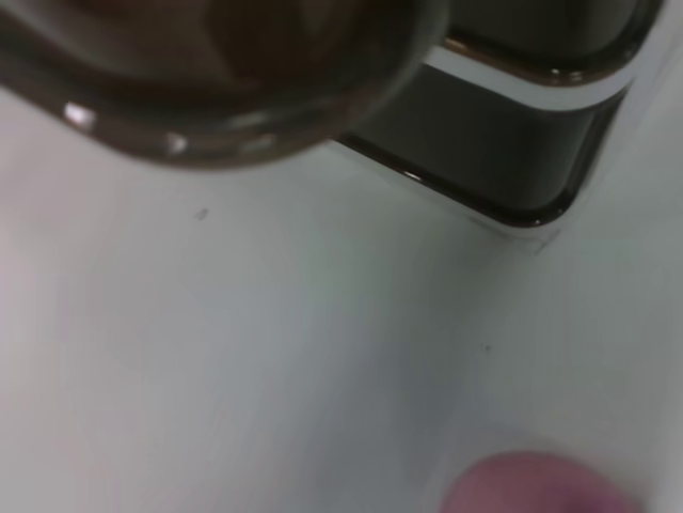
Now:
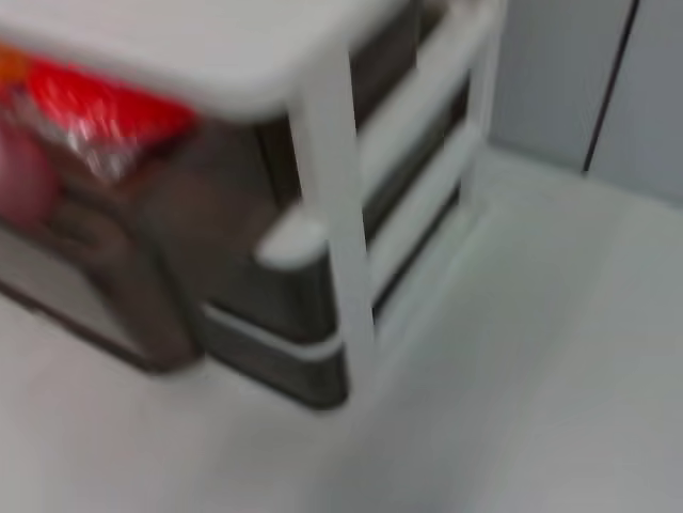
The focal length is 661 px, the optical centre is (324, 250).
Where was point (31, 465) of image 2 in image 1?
[24, 269]
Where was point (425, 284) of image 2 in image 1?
out of view
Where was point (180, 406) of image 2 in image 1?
[258, 171]
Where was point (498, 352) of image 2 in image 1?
out of view
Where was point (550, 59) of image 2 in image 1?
out of view
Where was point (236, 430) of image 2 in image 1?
[358, 211]
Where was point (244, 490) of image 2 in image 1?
[380, 312]
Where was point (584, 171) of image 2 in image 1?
out of view
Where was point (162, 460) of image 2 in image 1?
[235, 261]
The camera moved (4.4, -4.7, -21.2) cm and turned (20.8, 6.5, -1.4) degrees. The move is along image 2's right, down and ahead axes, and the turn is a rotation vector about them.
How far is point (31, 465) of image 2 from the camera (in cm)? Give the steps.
Same point in image 1: (24, 269)
Lens distortion: small
With the camera's turn undone = (24, 269) rotated by (-20.8, -6.5, 1.4) degrees = (-106, 523)
Disparity in x = -106 − 31 = -137 px
Pixels from centre = -106 − 324 = -430 px
Depth = (focal length × move right − pixels from centre × move ahead) ÷ disparity = (661 × 4.4 − (-430) × (-21.2)) ÷ (-137) = (2908.4 − 9116) ÷ (-137) = -6207.6 ÷ (-137) = 45.3 cm
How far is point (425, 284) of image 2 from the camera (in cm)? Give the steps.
Same point in image 1: out of view, so can't triangulate
Estimated depth ≈ 49.0 cm
